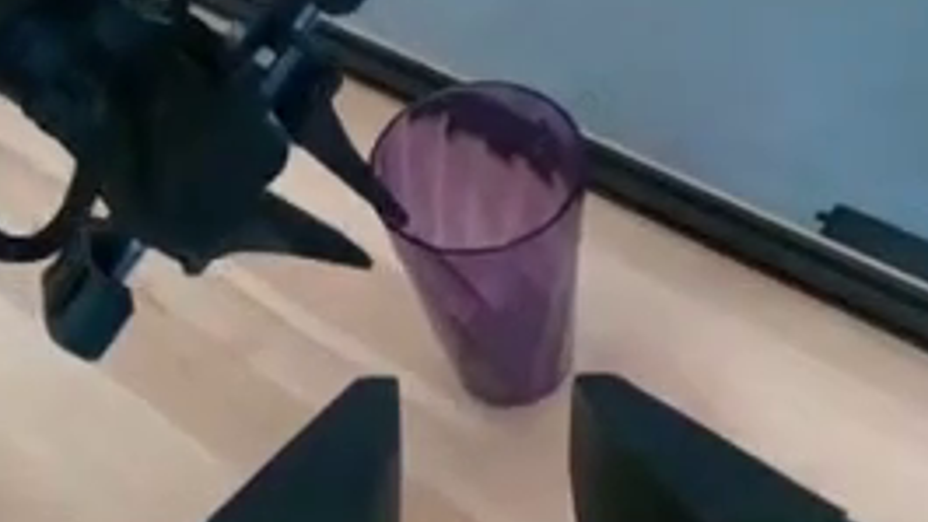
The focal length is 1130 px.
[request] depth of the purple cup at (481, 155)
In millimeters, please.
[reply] It's 519 mm away.
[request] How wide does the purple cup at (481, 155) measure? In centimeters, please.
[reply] 7.6 cm wide.
